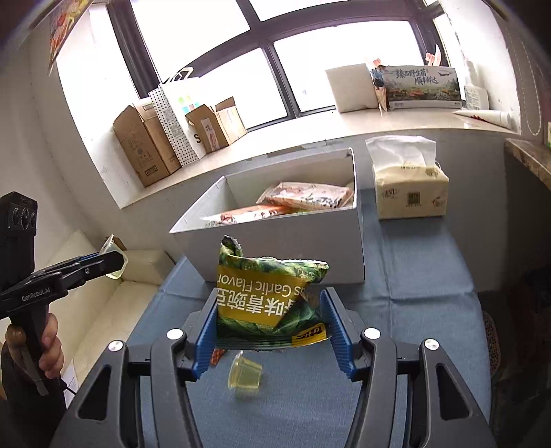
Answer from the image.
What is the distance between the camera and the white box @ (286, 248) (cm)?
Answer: 26.2 centimetres
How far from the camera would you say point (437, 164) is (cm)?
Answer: 33.8 centimetres
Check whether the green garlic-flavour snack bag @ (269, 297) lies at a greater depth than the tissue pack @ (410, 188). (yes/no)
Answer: no
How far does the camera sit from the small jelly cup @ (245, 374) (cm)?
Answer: 19.2 centimetres
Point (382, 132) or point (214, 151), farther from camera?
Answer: point (214, 151)
